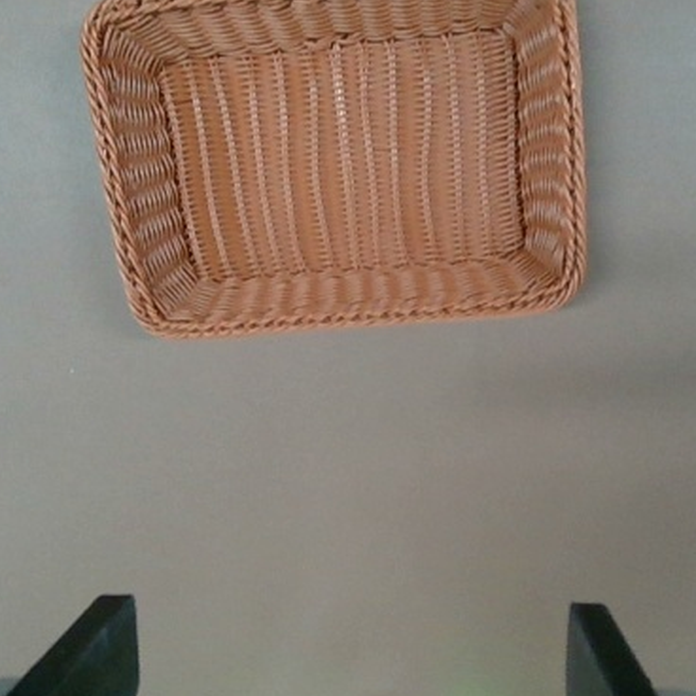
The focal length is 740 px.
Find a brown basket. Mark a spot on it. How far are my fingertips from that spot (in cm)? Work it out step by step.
Where the fingertips would meet: at (353, 643), depth ≈ 16.4 cm
Brown basket: at (345, 148), depth ≈ 57.5 cm
Ahead = object depth − fingertip depth = 57.5 − 16.4 = 41.1 cm
Right of the fingertips ≈ -3.2 cm
Down from the fingertips ≈ -23.3 cm
Straight-line distance = √(ahead² + right² + down²) = √(41.1² + (-3.2)² + (-23.3)²) = 47.4 cm
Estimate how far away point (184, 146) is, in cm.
57.5
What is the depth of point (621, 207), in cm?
59.0
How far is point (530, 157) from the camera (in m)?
0.564
